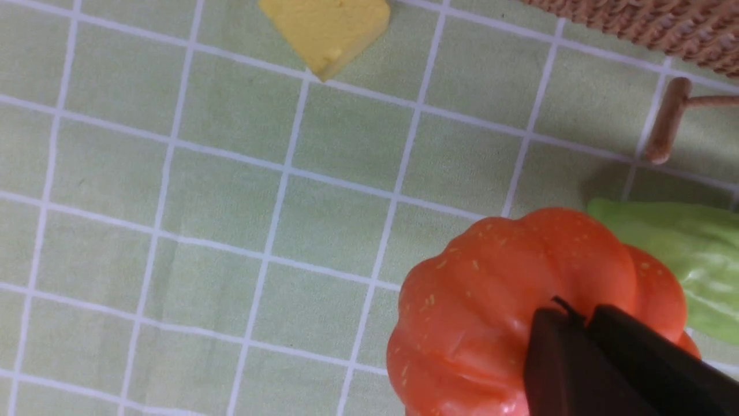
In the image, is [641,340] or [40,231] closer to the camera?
[641,340]

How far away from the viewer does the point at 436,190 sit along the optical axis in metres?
0.222

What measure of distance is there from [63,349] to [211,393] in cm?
6.7

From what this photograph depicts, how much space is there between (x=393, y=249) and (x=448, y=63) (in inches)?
3.19

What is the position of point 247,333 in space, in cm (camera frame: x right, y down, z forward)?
(-5.5, 5.2, 23.0)

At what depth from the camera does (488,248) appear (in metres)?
0.125

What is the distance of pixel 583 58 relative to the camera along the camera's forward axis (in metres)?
0.215

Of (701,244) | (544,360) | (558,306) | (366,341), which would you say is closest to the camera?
(544,360)

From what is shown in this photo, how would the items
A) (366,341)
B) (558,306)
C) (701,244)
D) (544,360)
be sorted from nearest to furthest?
(544,360) → (558,306) → (701,244) → (366,341)

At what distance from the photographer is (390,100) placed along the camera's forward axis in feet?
0.710

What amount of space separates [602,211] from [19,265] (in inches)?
9.65

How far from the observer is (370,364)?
0.234m

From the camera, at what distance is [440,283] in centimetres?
12.6

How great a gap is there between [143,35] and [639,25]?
191 millimetres

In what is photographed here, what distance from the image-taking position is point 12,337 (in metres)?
0.228

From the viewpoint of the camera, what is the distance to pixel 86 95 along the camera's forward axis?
0.702 ft

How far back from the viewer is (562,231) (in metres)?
0.125

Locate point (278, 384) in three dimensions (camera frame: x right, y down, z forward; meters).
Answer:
(-0.042, 0.076, 0.234)

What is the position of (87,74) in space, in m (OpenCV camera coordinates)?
(-0.116, -0.057, 0.213)

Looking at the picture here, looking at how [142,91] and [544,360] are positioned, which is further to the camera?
[142,91]

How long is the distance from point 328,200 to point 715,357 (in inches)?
7.47

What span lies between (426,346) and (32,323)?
0.192 m
